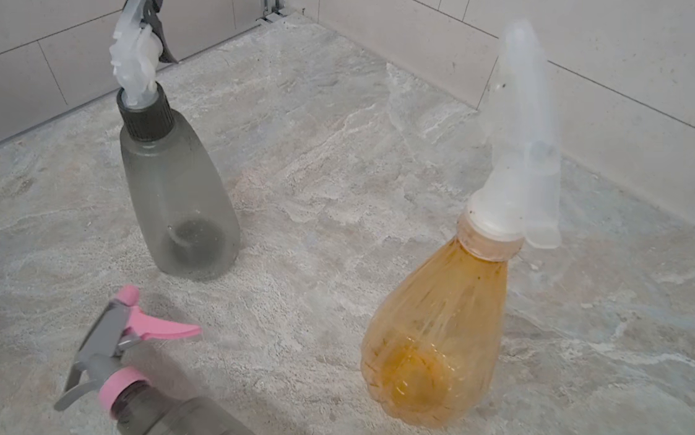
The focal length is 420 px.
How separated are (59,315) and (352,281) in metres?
0.264

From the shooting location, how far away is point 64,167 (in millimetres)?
453

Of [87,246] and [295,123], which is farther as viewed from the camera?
[295,123]

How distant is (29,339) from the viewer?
32.0 centimetres

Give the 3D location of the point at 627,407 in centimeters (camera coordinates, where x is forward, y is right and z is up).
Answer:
(34.2, 22.3, -14.4)

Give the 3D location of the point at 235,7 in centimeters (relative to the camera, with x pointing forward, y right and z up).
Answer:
(72.7, -19.4, 32.4)

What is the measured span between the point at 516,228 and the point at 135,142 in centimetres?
22.9

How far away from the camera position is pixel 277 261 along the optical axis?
15.73 inches

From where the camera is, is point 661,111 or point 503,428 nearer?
point 503,428

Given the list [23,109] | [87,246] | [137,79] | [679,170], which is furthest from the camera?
[23,109]

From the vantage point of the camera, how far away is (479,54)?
56.8cm

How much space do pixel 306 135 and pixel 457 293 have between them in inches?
13.87

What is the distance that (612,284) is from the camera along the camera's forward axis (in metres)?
0.424

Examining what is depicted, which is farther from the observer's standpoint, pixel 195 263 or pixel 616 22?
pixel 616 22

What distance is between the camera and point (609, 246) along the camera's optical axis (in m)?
0.457

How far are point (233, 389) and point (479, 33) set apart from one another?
481 mm

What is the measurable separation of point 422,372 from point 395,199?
0.233m

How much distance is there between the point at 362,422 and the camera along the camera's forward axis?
308 millimetres

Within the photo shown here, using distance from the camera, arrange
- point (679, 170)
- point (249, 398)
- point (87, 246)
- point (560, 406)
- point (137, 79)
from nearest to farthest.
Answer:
1. point (137, 79)
2. point (249, 398)
3. point (560, 406)
4. point (87, 246)
5. point (679, 170)

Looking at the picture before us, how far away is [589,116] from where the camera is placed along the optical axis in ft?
1.684

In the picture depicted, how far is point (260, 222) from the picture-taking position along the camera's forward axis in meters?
0.431

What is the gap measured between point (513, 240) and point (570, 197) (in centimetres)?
35.0

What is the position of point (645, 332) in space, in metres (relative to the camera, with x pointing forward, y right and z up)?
(0.391, 0.264, -0.099)
